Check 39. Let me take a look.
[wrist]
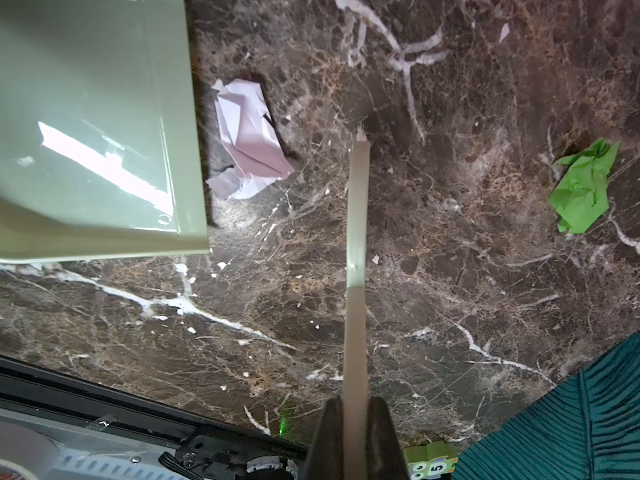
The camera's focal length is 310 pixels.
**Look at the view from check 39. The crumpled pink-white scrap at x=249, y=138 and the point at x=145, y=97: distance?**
Around 56 mm

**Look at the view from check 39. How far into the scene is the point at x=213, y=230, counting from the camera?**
Around 217 mm

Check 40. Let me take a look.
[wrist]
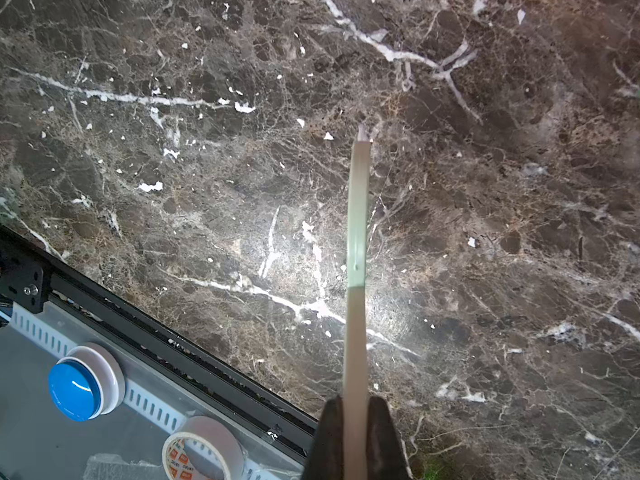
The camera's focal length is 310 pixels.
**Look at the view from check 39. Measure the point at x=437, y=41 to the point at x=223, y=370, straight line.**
Around 288 mm

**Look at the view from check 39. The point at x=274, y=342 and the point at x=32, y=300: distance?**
Around 171 mm

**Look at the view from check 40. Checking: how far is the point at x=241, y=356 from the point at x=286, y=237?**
Around 140 mm

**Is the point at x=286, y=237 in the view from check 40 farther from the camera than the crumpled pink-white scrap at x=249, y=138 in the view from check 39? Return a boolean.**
True

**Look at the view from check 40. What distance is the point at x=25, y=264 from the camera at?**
Around 423 mm

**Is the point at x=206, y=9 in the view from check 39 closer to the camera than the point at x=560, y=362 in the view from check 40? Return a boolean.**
True

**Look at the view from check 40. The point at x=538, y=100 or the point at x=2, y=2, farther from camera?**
The point at x=2, y=2

